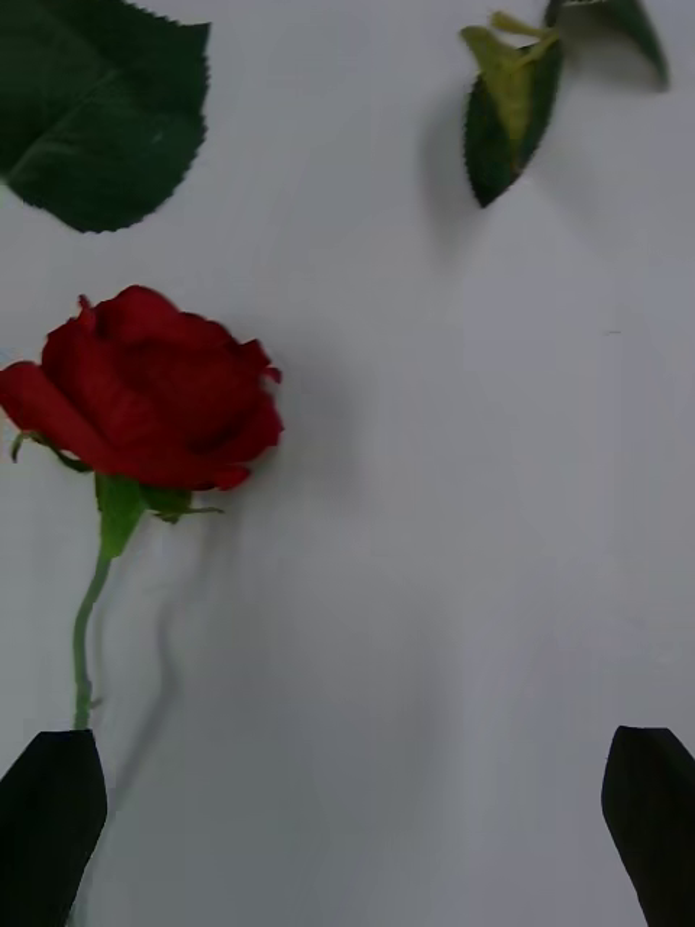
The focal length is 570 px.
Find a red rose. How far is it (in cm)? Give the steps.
Pixel: (141, 384)
Edges: (47, 344), (265, 448)
Size in pixels = √((265 − 47)² + (448 − 344)²) = 242 px
Physical size ≈ 7.5 cm
Depth = focal length × physical size / size in pixels = 570 × 7.5 / 242 = 17.7 cm
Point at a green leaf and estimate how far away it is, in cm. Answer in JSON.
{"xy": [87, 113], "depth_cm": 22.1}
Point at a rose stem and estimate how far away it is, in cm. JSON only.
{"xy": [83, 687], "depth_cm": 24.3}
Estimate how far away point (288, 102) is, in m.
0.23
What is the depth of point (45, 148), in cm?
22.8
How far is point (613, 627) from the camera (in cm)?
19.8
